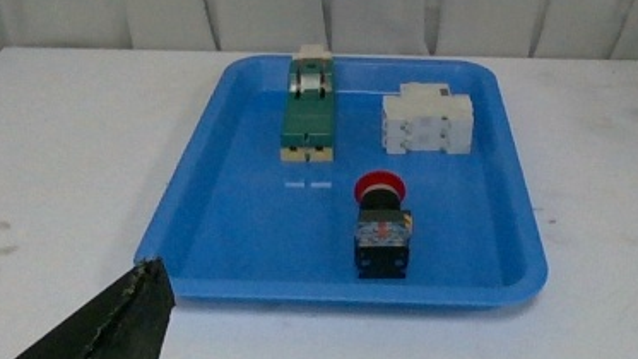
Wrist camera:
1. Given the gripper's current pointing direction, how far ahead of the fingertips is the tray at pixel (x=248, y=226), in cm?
33.1 centimetres
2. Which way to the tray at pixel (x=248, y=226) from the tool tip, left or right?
left
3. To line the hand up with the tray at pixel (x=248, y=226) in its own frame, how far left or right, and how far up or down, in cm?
10.1 centimetres to the left, 25.5 centimetres down
